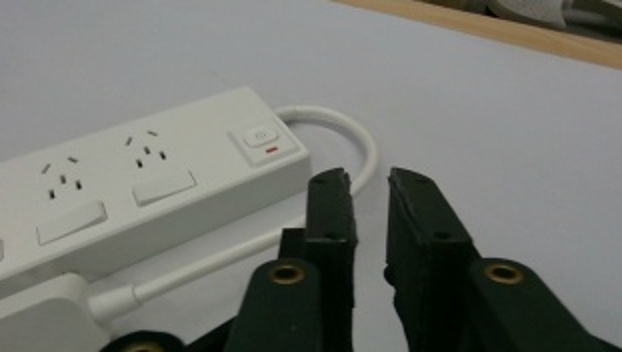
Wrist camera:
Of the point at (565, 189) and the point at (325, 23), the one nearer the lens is the point at (565, 189).
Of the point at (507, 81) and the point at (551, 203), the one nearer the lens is the point at (551, 203).
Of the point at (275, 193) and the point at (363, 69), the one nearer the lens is the point at (275, 193).
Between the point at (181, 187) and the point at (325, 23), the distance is 0.26m.
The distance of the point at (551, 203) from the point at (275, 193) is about 0.15m.
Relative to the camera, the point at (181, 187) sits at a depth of 0.22m.
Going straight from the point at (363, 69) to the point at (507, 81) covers 0.11m.
